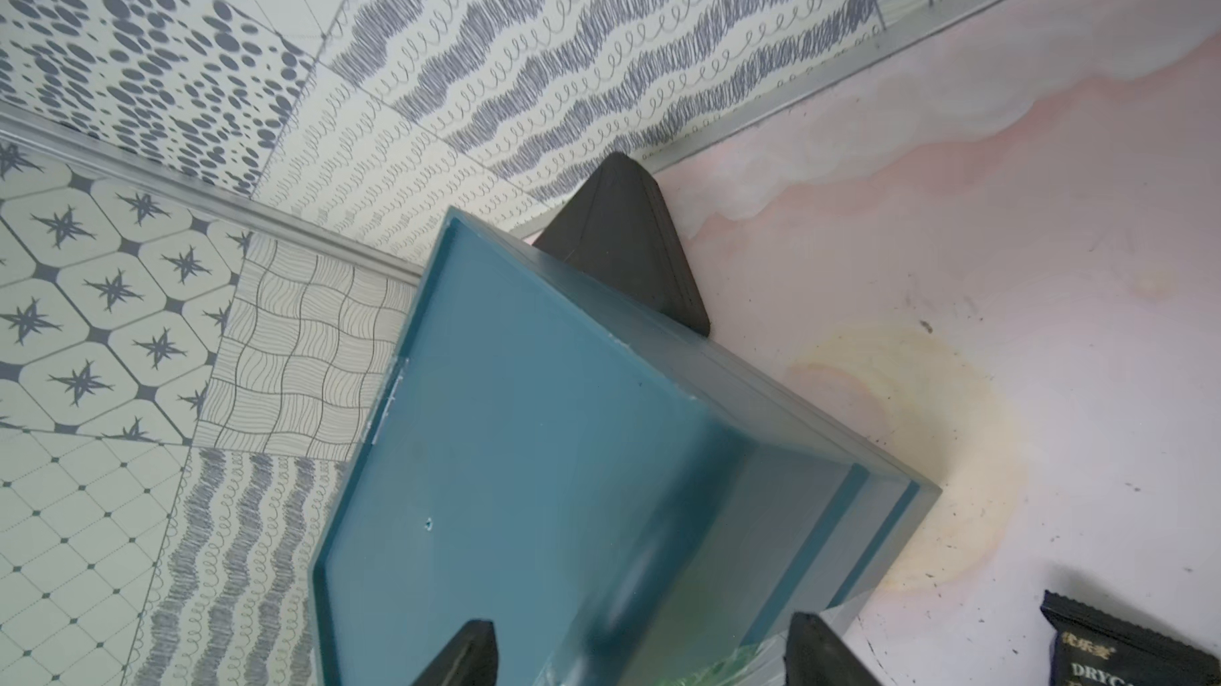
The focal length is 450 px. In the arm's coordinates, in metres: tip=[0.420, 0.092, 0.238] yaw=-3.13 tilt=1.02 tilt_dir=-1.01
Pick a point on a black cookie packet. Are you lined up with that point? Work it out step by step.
Black cookie packet: pixel (1131, 679)
Where the gripper would land if lowered vertically: (667, 638)
Gap right in the picture ≈ 0.087 m
Gap up in the picture ≈ -0.025 m
Picture right, in the arm's axes = (cos(yaw), sin(yaw)) = (cos(-3.13), sin(-3.13)) = (-1.000, -0.012)
Picture up, in the arm's axes = (-sin(yaw), cos(yaw)) = (0.012, -1.000)
Move = gap right × picture right + gap up × picture up = 0.087 × (-1.000, -0.012) + (-0.025) × (0.012, -1.000) = (-0.087, 0.024) m
Target = tip + move = (0.420, 0.092) + (-0.087, 0.024) = (0.333, 0.116) m
Length of the move = √((-0.087)² + 0.024²) = 0.090 m
Lined up (within 0.02 m)? 0.090 ≥ 0.02, so no
